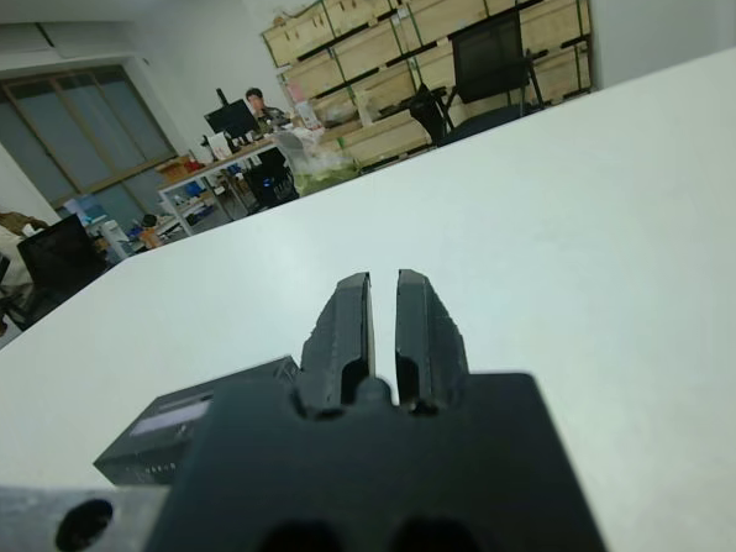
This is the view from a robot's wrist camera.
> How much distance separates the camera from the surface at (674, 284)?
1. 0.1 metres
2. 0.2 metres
2. 0.2 metres
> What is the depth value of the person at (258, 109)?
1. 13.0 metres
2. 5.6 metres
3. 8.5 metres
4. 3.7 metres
4. 3.7 metres
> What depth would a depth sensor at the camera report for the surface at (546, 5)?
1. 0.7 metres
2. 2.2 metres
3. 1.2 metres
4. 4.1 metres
2. 2.2 metres
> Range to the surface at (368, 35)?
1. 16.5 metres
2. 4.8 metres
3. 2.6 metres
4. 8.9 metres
3. 2.6 metres
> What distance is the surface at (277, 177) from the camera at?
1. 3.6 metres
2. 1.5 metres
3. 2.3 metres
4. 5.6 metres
1. 3.6 metres
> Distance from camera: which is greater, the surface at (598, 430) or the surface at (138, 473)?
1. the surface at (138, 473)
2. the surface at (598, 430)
1. the surface at (138, 473)
